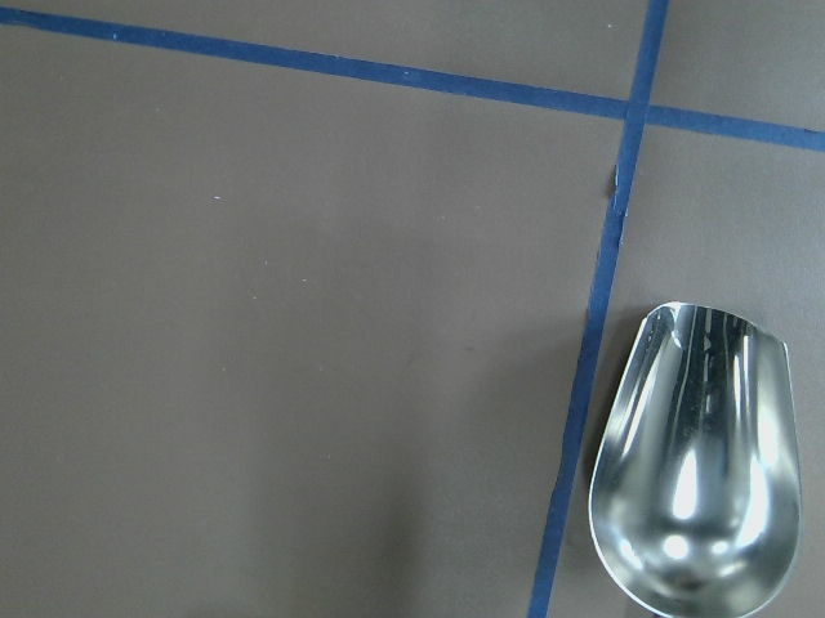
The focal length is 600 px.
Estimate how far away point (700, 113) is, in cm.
30.6
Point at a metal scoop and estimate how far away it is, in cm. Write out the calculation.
Pixel: (698, 501)
Endpoints: (597, 460), (797, 460)
Size in pixels = 797 - 597 = 200 px
Actual size ≈ 9.3 cm
Distance from the camera = focal length × actual size / size in pixels = 600 × 9.3 / 200 = 27.9 cm
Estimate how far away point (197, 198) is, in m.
0.33
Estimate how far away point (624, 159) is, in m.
0.31
